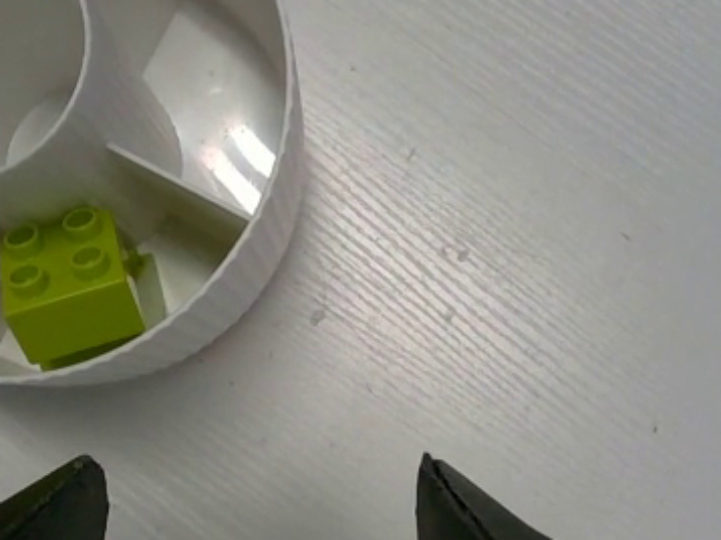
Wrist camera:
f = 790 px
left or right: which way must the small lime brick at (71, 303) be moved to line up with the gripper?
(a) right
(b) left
a
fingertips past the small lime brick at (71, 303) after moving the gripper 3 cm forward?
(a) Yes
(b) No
b
